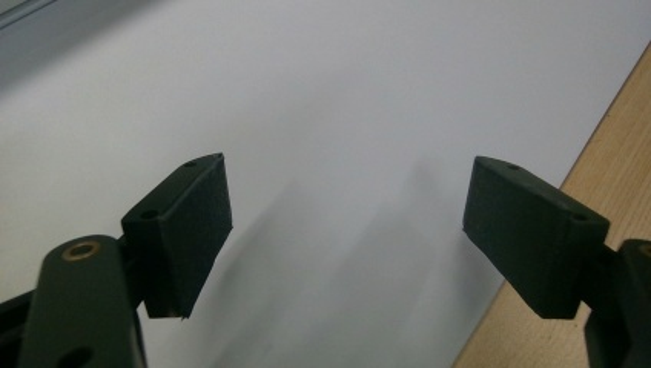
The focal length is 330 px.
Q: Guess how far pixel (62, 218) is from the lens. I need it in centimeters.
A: Pixel (62, 218) appears at a camera distance of 12.3 centimeters.
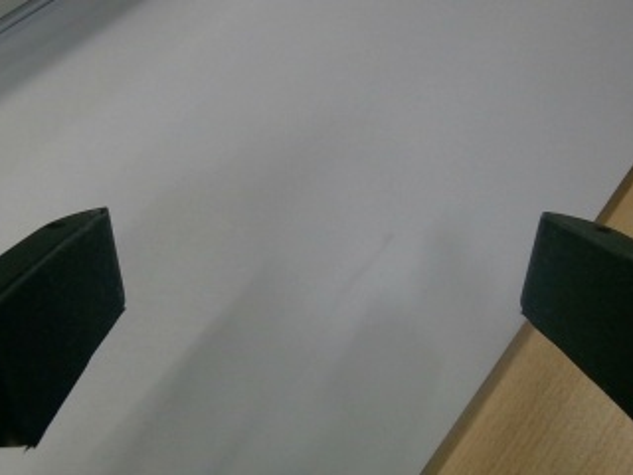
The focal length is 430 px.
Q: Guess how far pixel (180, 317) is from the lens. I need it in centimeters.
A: Pixel (180, 317) appears at a camera distance of 12.8 centimeters.
